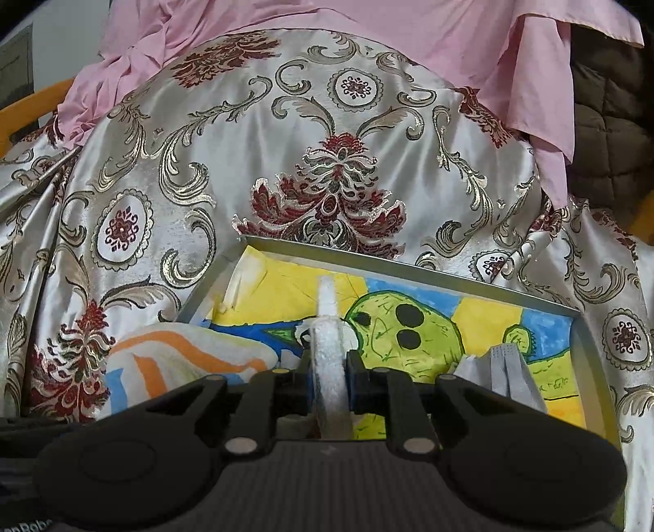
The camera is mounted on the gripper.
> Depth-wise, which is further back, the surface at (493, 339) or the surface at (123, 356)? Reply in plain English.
That's the surface at (493, 339).
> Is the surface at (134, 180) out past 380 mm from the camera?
No.
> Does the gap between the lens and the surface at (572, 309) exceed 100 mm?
Yes.
